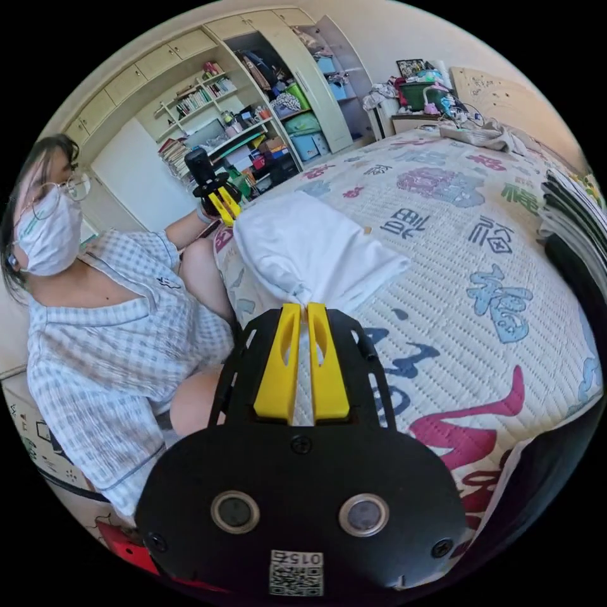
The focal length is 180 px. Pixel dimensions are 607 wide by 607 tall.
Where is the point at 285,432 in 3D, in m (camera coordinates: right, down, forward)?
(-0.006, 0.039, 0.047)

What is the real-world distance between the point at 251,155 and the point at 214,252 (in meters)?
2.15

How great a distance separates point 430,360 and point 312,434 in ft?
0.43

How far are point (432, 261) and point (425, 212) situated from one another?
106 mm

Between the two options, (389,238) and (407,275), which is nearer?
(407,275)

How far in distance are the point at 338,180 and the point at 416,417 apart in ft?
1.67

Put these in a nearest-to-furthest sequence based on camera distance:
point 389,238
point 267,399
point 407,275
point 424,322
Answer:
point 267,399 < point 424,322 < point 407,275 < point 389,238

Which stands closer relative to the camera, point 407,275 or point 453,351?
point 453,351

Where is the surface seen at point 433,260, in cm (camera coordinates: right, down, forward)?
(15.2, -5.3, 17.0)

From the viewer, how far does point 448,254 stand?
0.16 metres

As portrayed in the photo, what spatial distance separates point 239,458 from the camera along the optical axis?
1.53 inches

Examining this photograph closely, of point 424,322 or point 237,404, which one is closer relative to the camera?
point 237,404

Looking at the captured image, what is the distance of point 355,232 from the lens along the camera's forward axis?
22.6 cm

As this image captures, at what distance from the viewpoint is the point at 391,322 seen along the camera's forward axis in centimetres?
16.0

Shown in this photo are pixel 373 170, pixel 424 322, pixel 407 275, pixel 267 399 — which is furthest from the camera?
pixel 373 170

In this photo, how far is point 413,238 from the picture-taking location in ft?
0.65

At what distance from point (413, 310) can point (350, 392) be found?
13.2 centimetres

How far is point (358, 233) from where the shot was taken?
224 millimetres

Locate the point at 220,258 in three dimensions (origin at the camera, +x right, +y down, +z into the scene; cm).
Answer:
(-22.4, -13.0, 43.9)

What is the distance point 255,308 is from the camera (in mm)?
255

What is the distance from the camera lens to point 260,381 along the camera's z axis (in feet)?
0.22

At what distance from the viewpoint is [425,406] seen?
0.11 meters

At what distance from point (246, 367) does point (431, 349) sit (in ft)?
0.48
